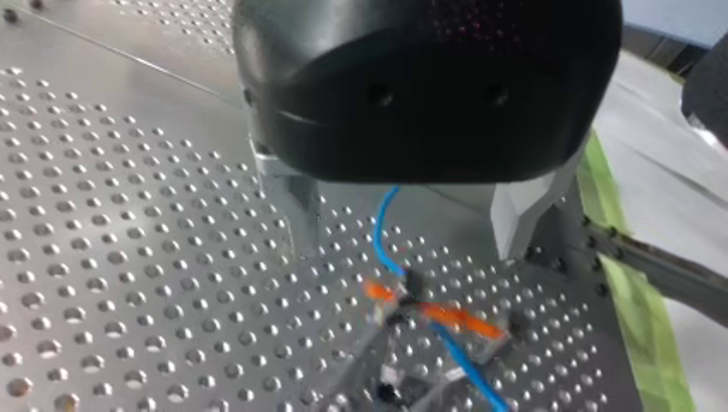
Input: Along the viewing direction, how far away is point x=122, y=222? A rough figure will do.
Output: 12 inches.
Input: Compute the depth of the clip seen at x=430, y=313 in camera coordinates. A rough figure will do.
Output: 13 inches.
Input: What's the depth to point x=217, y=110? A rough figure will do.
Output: 16 inches.
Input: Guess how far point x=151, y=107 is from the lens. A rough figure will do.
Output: 15 inches.
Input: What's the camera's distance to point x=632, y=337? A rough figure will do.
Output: 16 inches.
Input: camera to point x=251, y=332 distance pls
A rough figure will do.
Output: 11 inches.
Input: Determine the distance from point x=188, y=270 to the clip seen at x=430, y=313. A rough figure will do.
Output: 6 inches.
